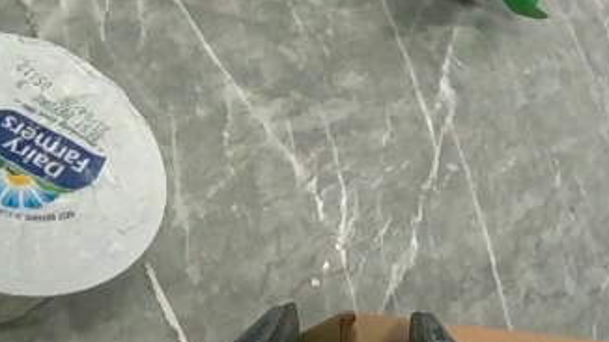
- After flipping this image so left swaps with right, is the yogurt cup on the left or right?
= right
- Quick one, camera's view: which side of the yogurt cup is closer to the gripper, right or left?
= right
